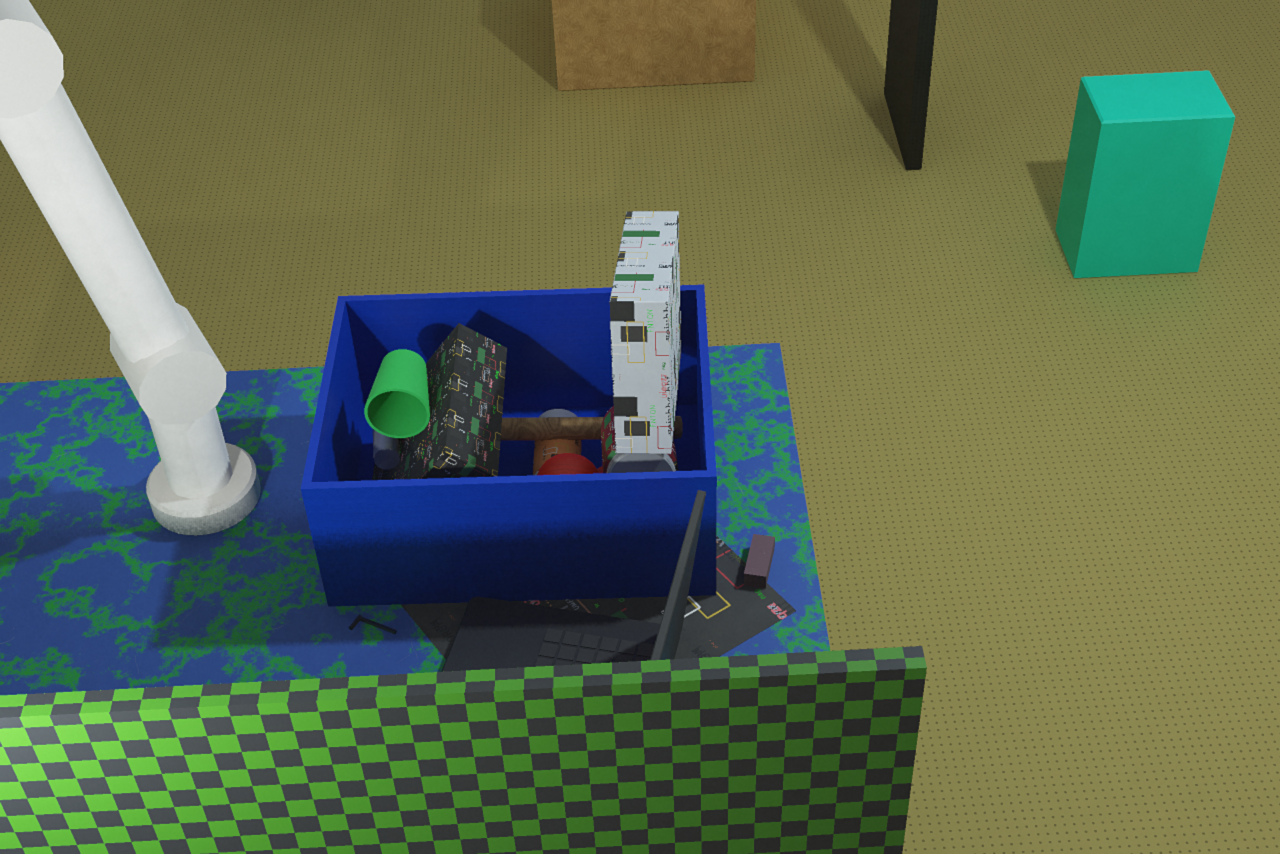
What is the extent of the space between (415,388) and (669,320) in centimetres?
28.8

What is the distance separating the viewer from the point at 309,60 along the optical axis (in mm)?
3831

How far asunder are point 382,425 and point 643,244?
33.1cm

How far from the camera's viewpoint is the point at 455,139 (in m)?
3.571

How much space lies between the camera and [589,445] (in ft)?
6.235

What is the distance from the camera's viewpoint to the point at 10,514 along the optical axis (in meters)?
1.852

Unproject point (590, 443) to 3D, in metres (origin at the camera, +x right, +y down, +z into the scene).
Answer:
(-0.056, 0.019, 1.903)

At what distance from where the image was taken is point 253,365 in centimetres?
304.3

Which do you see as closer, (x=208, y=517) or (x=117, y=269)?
(x=117, y=269)

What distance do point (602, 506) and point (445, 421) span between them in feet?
0.608

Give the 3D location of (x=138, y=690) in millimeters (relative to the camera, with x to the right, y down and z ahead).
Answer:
(-356, 187, 1198)

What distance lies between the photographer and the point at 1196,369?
2957mm

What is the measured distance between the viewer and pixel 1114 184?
9.883 feet

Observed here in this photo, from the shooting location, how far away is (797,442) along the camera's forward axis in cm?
285.1

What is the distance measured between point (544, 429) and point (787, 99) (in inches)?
78.95

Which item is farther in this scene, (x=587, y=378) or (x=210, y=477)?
(x=587, y=378)

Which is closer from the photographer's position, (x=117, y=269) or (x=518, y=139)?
(x=117, y=269)
